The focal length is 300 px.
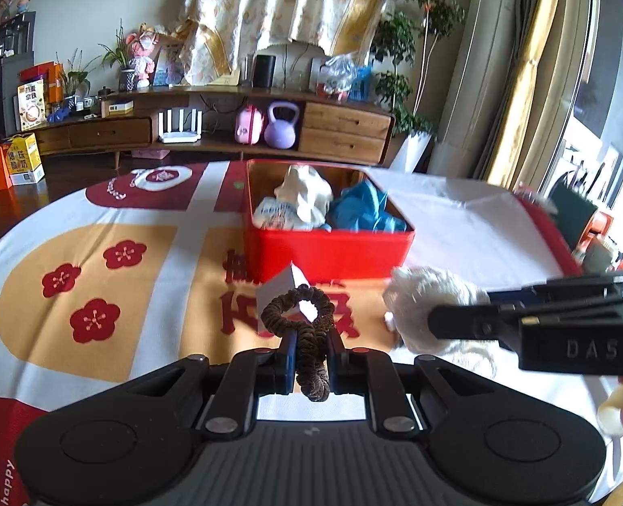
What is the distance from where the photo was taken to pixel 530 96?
125.0cm

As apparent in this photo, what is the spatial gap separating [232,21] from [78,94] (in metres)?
1.16

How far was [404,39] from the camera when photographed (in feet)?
4.41

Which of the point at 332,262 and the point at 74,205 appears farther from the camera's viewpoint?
the point at 74,205

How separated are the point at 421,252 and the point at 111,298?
1.281 feet

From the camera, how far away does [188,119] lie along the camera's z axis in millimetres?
1595

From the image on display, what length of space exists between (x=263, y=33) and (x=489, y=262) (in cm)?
164.5

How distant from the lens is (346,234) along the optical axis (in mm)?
296

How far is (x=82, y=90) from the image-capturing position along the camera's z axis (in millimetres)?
1379

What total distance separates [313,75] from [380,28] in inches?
20.90

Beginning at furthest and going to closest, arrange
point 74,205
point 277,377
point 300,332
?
point 74,205 → point 300,332 → point 277,377

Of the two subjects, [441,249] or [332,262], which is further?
[441,249]

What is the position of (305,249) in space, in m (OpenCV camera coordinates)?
(-0.006, -0.003, 0.294)

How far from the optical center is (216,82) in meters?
1.54

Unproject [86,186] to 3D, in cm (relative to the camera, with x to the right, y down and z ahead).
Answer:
(-127.1, -38.7, 133.8)

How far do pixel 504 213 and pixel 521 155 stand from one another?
1384 mm

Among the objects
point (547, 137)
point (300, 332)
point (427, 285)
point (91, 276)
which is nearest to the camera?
point (300, 332)

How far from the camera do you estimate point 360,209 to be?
1.117ft

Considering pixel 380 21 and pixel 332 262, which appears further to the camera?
pixel 380 21

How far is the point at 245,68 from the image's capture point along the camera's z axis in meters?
1.55

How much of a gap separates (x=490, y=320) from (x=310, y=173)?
313 mm

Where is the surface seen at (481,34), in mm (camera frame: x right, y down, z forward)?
(1017, -1319, 1238)

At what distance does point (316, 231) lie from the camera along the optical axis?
0.29 meters
